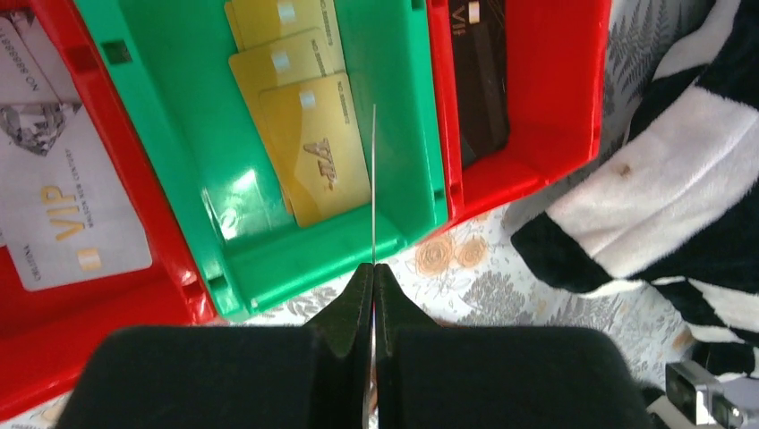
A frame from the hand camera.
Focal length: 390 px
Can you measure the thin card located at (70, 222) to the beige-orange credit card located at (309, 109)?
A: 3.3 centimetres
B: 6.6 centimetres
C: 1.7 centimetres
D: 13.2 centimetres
D
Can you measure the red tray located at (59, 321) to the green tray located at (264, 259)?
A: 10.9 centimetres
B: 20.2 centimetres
A
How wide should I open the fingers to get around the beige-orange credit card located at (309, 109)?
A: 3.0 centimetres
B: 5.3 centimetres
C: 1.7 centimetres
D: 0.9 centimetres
B
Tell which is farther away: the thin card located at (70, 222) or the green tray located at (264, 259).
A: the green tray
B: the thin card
A
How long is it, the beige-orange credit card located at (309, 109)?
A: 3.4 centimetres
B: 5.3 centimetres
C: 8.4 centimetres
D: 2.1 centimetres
C
